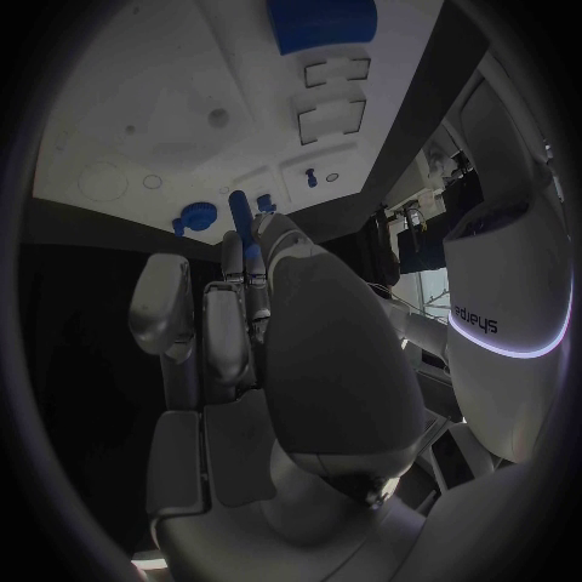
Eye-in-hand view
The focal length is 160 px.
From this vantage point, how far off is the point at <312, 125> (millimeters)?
124 mm

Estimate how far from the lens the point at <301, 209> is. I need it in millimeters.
333 mm

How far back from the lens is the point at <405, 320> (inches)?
20.5 in

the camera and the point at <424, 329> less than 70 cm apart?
yes

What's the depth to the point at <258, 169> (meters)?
0.185 m

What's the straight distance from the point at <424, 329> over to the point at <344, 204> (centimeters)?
42.9 cm

